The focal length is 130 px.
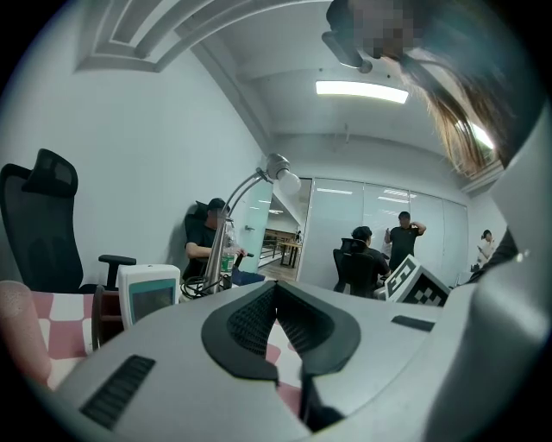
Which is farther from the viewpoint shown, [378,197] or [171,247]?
[378,197]

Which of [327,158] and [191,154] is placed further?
[327,158]

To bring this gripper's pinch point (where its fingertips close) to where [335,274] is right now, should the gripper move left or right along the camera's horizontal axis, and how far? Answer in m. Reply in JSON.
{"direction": "right", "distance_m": 1.188}

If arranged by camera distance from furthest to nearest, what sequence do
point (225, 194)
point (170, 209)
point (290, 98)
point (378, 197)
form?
point (378, 197) > point (290, 98) > point (225, 194) > point (170, 209)

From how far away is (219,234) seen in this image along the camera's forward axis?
1.048ft

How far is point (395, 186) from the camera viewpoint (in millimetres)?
2219

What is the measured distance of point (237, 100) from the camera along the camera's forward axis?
1632 millimetres

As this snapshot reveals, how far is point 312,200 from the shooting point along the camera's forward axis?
2.721 meters

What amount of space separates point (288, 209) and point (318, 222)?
1.251 meters

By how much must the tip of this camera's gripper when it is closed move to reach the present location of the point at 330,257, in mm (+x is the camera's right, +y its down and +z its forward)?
(1106, 720, 2327)

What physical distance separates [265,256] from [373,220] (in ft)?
10.557

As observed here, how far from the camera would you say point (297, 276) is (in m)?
2.547

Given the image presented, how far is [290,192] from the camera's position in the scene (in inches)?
10.99

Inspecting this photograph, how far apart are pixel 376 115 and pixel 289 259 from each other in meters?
4.587

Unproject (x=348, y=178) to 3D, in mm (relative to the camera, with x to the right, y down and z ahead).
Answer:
(1611, -892, 2561)

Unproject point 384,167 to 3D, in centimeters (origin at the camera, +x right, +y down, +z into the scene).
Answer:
(249.3, -119.0, 235.2)

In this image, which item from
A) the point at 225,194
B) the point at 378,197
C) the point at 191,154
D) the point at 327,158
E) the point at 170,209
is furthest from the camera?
the point at 327,158

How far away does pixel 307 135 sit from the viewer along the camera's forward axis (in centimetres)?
297.0

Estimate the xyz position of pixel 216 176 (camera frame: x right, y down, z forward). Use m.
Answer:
(-0.690, -0.499, 1.414)

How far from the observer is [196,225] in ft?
3.384

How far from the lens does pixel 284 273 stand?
3.441 metres

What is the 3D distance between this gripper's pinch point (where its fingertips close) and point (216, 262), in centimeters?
26.2

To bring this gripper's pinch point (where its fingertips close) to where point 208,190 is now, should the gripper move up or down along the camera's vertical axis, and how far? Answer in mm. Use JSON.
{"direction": "up", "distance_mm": 372}

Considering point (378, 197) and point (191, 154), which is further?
point (378, 197)

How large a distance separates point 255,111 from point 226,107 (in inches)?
41.66

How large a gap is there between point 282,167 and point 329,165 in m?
2.954

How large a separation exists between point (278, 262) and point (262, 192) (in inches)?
108.92
